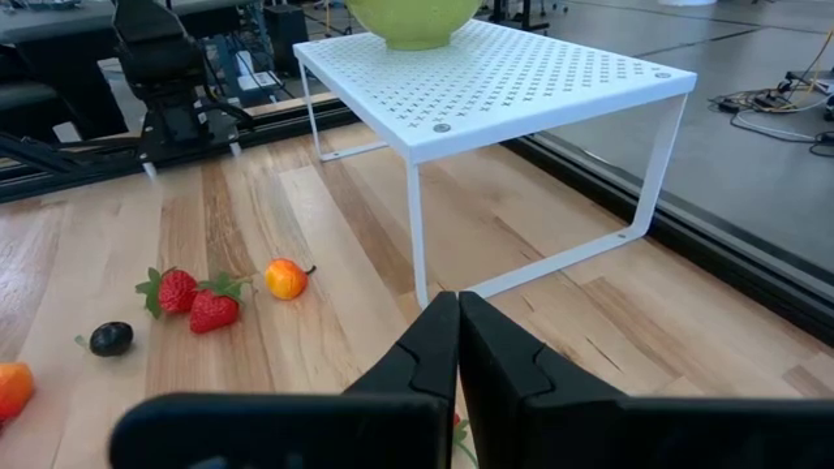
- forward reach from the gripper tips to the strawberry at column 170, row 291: 18.5 cm
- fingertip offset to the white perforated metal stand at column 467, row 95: 2.1 cm right / 4.4 cm up / 20.4 cm forward
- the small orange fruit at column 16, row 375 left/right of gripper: left
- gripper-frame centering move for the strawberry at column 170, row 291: 20.0 cm left / 9.5 cm down
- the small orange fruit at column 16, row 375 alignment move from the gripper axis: 26.6 cm left / 12.1 cm down
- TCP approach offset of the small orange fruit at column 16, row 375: 12.1 cm
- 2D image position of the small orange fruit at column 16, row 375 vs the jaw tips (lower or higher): lower
